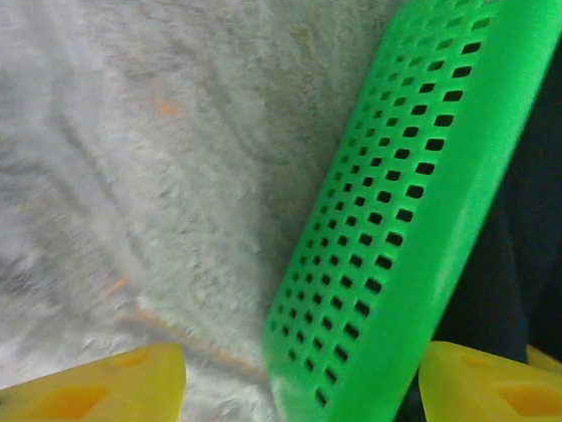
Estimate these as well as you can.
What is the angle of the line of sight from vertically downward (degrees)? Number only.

32

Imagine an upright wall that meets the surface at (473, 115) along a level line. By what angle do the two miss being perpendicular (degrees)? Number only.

87

